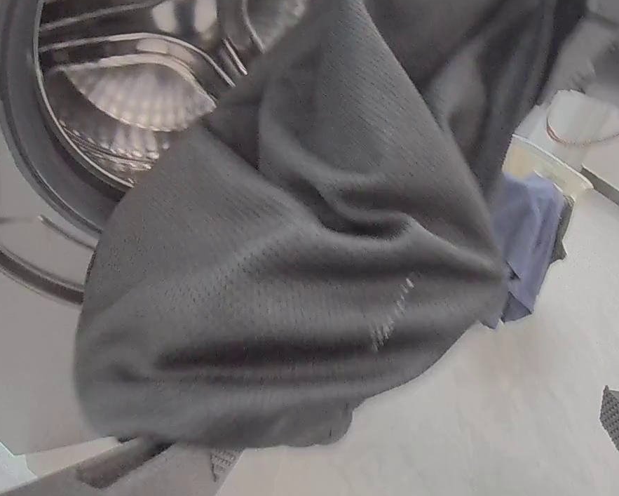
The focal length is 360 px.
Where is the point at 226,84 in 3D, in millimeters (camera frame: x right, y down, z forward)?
(-133, -237, 523)

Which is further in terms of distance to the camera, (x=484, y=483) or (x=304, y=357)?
(x=484, y=483)

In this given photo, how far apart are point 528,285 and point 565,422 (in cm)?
29.9

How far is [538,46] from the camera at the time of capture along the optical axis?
10.5 centimetres

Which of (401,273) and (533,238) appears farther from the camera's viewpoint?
(533,238)

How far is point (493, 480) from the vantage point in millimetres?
478

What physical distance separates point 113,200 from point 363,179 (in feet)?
0.973

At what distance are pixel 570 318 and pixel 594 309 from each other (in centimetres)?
14.4

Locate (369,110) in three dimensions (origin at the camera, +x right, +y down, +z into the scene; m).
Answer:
(0.014, -0.034, 0.087)

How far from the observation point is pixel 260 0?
17.75 inches

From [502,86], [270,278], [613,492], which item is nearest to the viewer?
[270,278]

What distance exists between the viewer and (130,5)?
394 mm

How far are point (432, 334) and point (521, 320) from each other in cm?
87.7

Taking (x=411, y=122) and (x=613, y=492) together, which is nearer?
(x=411, y=122)

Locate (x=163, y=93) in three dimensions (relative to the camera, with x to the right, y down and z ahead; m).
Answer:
(-0.217, -0.211, 0.498)

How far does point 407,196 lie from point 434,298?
0.087 feet

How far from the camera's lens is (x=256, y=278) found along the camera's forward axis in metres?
0.084

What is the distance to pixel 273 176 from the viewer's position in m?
0.099

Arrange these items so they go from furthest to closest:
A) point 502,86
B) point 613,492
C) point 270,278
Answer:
point 613,492 → point 502,86 → point 270,278

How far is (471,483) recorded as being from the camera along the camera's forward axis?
0.474 m

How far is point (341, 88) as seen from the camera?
0.090m

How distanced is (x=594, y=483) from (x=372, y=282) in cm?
74.1

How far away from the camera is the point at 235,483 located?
45.1 centimetres
